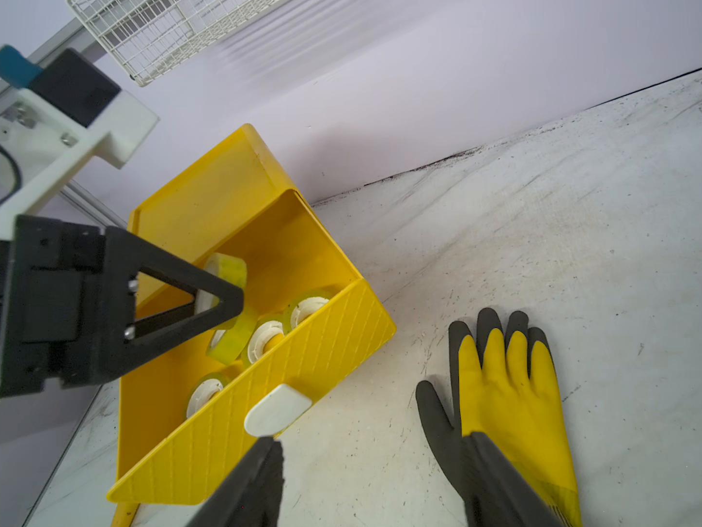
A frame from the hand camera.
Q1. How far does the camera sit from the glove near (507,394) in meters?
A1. 0.29

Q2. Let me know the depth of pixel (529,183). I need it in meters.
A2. 0.45

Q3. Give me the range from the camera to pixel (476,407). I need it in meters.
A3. 0.28

